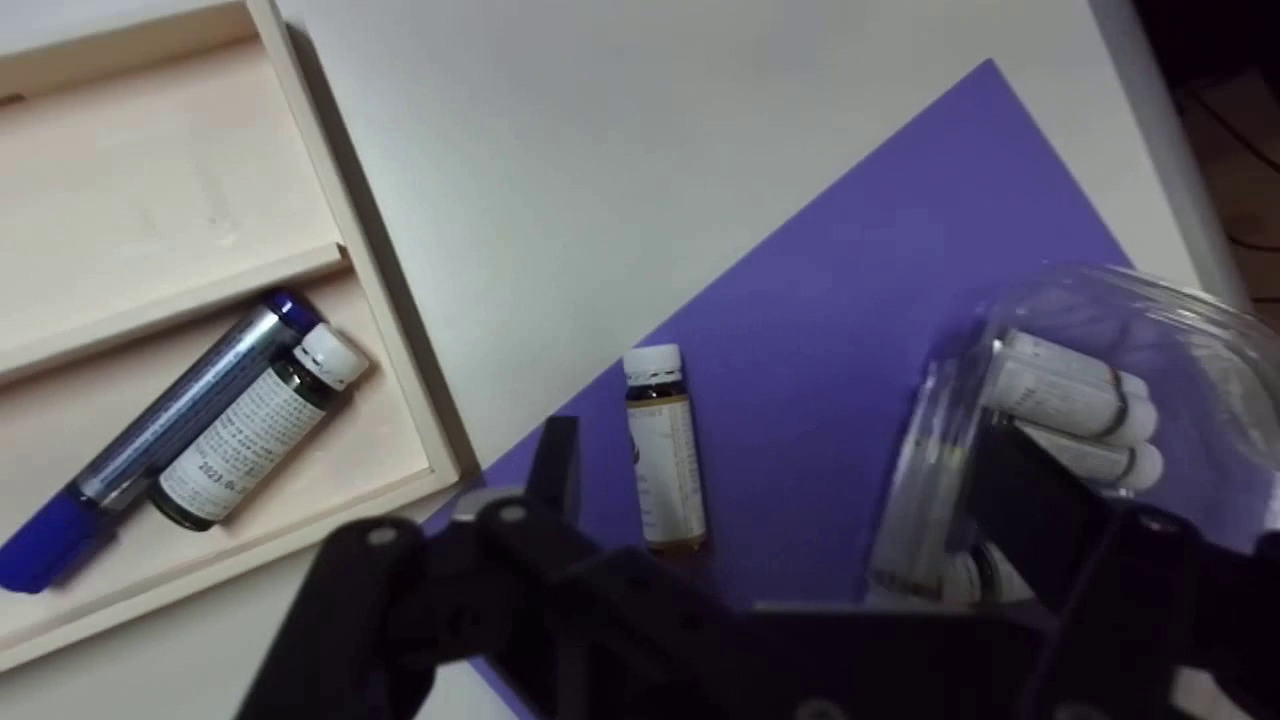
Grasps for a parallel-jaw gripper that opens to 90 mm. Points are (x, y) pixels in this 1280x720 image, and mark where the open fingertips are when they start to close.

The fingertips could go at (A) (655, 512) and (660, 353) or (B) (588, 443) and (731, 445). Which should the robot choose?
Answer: B

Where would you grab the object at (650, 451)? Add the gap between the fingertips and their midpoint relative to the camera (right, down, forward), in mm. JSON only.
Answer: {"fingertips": [[604, 462], [718, 442]], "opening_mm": 45, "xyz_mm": [7, 34, 283]}

